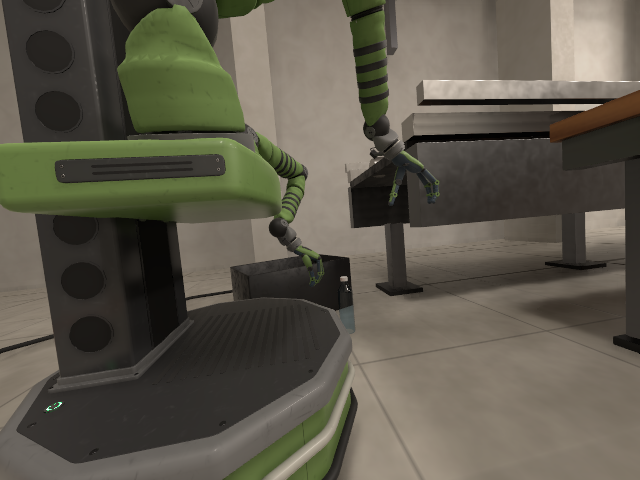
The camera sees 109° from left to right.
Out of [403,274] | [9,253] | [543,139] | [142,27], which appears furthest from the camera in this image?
[9,253]

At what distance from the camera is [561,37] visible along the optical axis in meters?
3.006

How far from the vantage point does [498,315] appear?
3.657 ft

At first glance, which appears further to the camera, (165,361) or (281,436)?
(165,361)

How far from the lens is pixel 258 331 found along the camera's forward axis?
56.2 cm

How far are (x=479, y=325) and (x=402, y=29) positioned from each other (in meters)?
4.605

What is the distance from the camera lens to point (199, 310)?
0.764 metres

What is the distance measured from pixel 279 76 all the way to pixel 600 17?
601.1 centimetres

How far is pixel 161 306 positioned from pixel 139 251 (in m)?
0.142

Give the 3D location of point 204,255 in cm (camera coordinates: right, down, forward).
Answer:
(-169.6, 22.8, 337.2)

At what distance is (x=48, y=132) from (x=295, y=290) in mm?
995

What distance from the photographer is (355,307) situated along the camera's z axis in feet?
4.536

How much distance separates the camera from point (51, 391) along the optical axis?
0.391 meters

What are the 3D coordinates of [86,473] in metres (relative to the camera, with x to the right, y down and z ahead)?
(-0.255, 0.255, 0.251)

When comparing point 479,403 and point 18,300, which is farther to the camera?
point 18,300

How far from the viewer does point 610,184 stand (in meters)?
1.199

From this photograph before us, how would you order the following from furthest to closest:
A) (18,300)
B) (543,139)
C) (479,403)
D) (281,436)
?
(18,300) > (543,139) > (479,403) > (281,436)

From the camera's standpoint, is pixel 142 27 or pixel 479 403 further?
pixel 479 403

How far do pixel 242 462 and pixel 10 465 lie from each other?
0.276 meters

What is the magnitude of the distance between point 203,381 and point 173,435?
0.103 metres

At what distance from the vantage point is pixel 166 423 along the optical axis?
306 millimetres

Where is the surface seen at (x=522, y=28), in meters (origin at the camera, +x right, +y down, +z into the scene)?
(2.918, -3.047, 3.308)

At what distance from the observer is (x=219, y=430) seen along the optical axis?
28.8 centimetres
